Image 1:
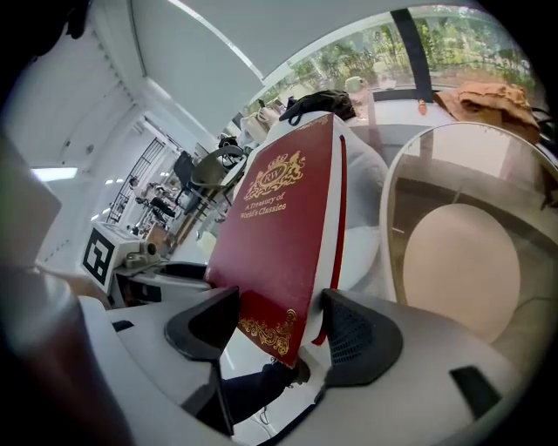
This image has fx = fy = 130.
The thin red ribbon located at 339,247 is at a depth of 9.5 centimetres.
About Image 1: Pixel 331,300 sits 6.8 centimetres from the camera.
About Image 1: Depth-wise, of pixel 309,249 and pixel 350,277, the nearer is pixel 309,249.
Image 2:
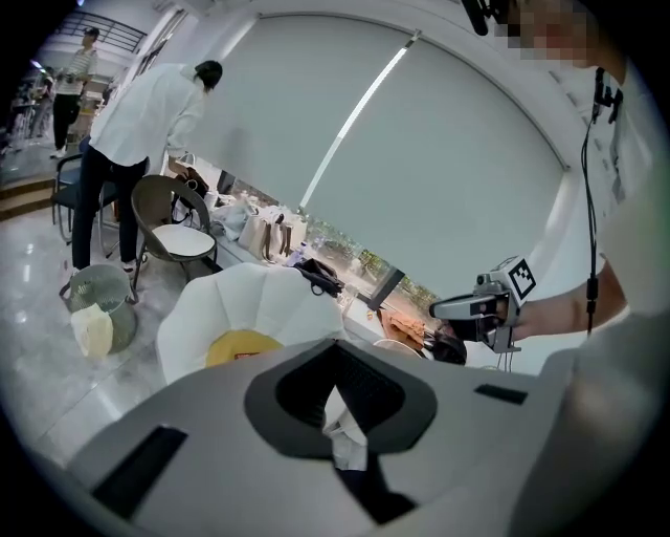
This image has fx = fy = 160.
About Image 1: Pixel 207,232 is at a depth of 99.1 centimetres.
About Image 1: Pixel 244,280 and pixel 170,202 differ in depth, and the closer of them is pixel 244,280.
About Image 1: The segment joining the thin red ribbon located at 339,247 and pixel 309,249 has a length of 2.8 centimetres.
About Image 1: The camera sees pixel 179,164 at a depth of 157.4 centimetres.
